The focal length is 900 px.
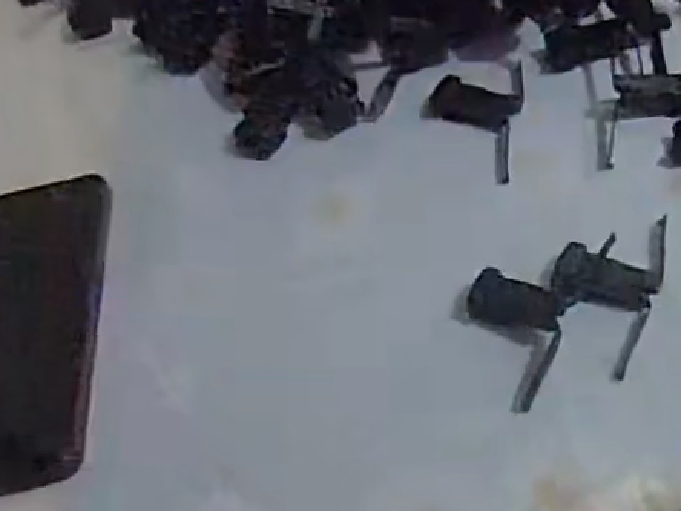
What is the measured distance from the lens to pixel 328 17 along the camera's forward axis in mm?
502

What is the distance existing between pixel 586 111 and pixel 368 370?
0.177 metres

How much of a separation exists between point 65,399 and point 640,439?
0.244 m

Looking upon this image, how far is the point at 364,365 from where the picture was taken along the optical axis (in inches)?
15.42

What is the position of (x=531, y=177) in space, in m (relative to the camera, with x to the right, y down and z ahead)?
(0.095, -0.039, 0.432)

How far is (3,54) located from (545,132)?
323 mm

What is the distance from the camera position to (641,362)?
35.6cm

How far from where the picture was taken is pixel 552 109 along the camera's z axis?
45.4 centimetres

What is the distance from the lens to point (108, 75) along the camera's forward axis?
0.549 metres

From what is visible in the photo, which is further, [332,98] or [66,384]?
[332,98]

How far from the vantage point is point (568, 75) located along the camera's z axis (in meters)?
0.466

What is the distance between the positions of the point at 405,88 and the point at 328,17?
0.192 feet

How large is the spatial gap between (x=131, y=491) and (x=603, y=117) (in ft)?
0.903

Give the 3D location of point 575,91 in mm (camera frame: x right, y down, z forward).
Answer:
(124, -87, 458)

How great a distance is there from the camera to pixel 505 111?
1.513 ft

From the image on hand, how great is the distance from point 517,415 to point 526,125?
162mm

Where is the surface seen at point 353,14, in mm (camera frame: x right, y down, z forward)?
(11, -132, 505)

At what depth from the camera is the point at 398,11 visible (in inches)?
19.84

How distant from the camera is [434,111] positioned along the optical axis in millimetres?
472
